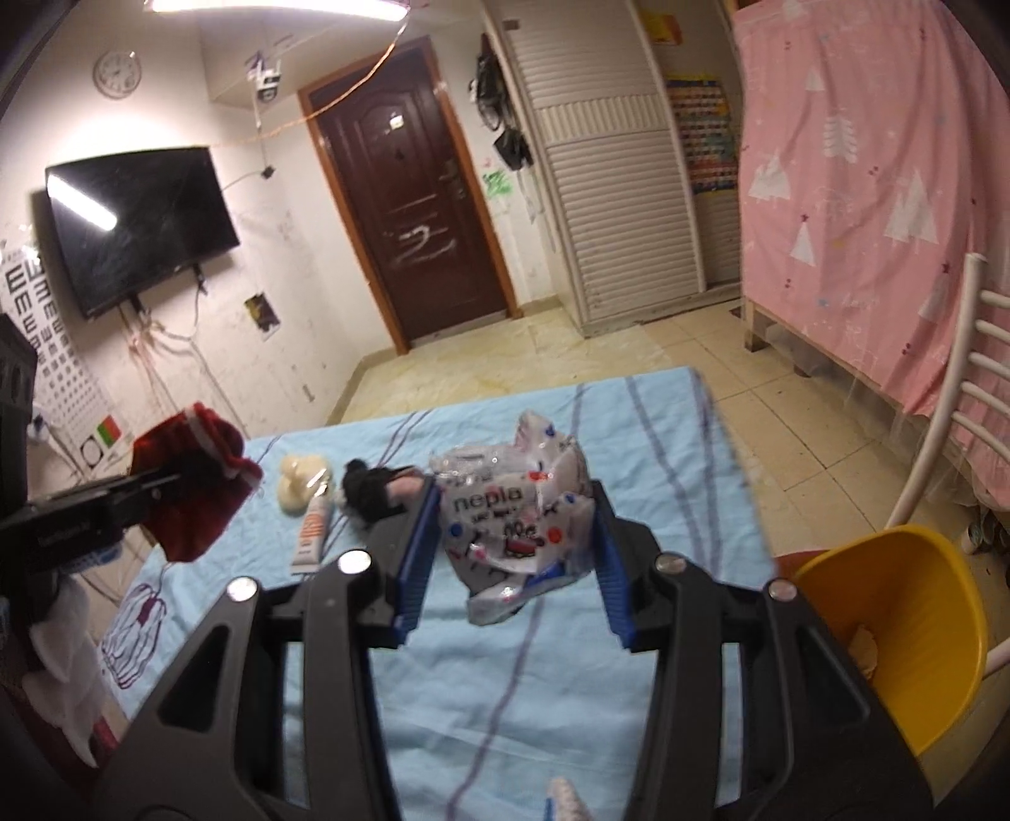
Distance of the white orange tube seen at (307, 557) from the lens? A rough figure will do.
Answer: 24 cm
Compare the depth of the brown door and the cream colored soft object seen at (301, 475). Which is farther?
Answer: the brown door
